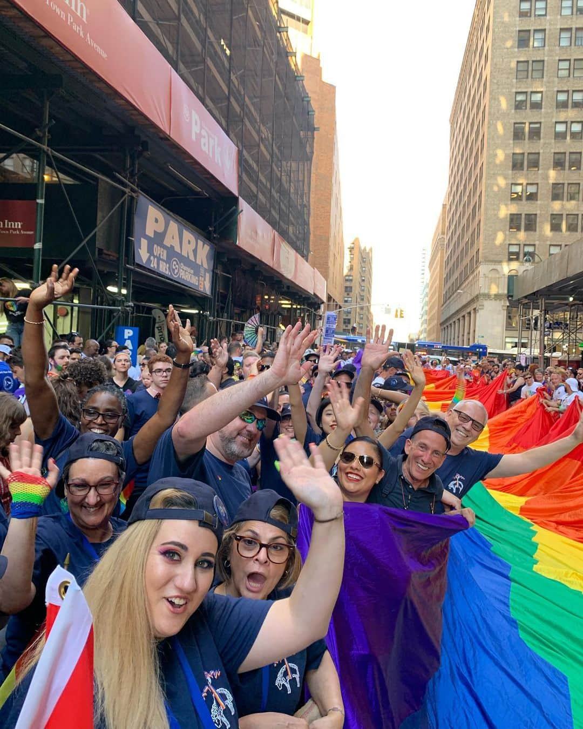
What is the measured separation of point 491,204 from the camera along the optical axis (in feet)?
201

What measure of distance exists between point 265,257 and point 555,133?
52.1 m

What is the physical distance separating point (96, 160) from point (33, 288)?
5390 millimetres

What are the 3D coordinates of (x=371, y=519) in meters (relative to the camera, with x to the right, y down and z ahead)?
(0.43, 0.83, 3.10)

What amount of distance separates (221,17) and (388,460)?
19689mm

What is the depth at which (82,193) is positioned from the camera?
11.6 metres

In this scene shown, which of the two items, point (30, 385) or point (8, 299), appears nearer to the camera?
point (30, 385)

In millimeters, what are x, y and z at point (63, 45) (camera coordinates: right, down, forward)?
(-2937, -4112, 7465)

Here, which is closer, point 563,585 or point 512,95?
point 563,585

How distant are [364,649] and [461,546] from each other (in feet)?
7.59

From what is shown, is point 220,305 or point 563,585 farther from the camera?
point 220,305

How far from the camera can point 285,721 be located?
2.04 m

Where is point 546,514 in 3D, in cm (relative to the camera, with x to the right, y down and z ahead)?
(314, 186, 716)

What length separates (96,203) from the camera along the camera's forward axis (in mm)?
11594

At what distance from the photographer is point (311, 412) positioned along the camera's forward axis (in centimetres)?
567

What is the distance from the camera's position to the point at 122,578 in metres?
1.73

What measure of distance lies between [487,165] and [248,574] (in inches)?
2607

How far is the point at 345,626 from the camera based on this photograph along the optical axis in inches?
116

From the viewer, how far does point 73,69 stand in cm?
845

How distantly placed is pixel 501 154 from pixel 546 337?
23605 mm

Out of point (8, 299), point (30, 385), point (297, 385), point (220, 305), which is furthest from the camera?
point (220, 305)

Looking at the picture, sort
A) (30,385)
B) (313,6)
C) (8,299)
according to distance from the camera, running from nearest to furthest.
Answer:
(30,385) < (8,299) < (313,6)

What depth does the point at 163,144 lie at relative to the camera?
40.9ft
